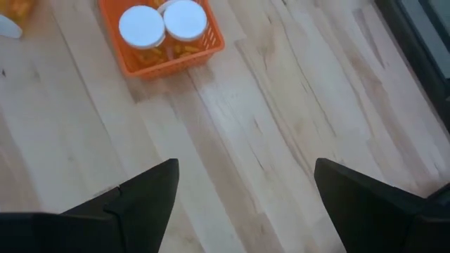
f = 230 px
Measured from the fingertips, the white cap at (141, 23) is 20.0 centimeters away.
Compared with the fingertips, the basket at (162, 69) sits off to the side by 8.5 centimeters to the left.
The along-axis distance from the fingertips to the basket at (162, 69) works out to 17.6 centimeters.
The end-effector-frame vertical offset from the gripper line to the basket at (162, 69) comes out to 2.6 centimeters up.
